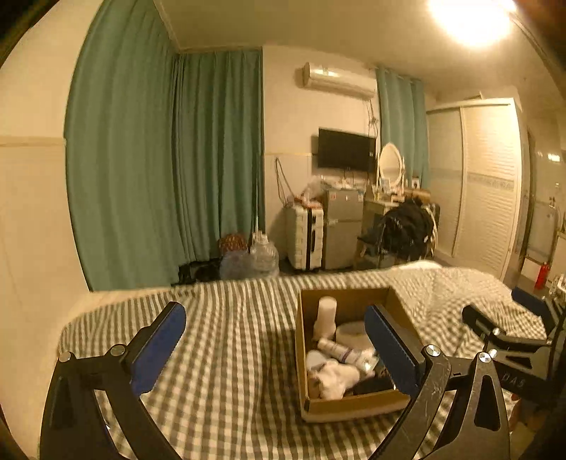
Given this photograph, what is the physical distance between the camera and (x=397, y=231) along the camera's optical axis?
4.394 ft

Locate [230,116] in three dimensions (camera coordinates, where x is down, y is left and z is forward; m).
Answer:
(-1.306, 0.459, 1.972)

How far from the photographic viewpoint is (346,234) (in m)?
2.051

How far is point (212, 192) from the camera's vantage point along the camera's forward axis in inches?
85.45

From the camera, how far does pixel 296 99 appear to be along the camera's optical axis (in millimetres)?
1972

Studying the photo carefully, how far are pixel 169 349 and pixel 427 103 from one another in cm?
362.0

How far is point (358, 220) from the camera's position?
6.705 ft

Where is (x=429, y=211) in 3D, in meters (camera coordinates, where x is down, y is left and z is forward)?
(-0.238, -1.183, 1.343)

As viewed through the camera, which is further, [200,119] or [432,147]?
[432,147]

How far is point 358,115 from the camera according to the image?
6.892 feet

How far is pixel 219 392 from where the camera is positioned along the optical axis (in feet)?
0.781

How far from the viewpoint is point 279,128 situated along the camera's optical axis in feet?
6.717

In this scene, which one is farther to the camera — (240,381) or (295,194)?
(295,194)

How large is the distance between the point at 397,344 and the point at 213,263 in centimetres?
226.9

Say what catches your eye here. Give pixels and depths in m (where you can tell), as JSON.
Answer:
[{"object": "tube", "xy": [334, 350], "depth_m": 0.334}, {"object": "white wardrobe", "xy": [488, 183]}, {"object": "open cardboard box", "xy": [353, 407], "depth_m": 0.203}, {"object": "white roll", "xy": [350, 333], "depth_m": 0.361}, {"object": "suitcase", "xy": [304, 237], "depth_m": 1.945}, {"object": "small fridge", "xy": [340, 225], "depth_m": 2.012}]

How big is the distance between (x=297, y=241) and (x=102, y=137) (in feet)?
5.524

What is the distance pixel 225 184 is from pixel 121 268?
1491 millimetres

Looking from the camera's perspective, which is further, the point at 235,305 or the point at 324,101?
the point at 324,101
